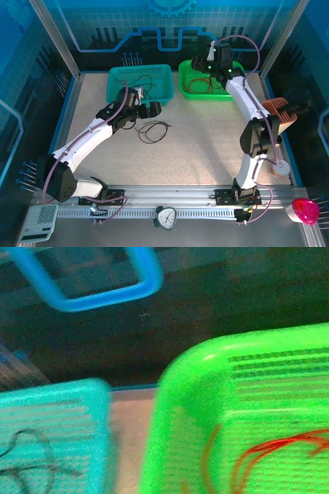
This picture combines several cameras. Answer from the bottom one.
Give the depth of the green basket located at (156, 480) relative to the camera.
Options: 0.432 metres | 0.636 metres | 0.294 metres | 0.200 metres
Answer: 0.294 metres
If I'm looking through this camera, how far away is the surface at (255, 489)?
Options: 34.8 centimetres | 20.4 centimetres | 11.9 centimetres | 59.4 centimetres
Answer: 34.8 centimetres
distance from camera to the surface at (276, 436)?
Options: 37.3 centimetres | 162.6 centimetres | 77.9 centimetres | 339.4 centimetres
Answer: 37.3 centimetres
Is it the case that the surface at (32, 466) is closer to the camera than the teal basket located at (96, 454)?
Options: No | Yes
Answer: No
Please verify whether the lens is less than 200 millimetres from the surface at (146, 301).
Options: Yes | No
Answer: No
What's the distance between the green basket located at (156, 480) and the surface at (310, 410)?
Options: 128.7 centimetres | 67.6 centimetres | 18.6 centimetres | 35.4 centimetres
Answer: 18.6 centimetres
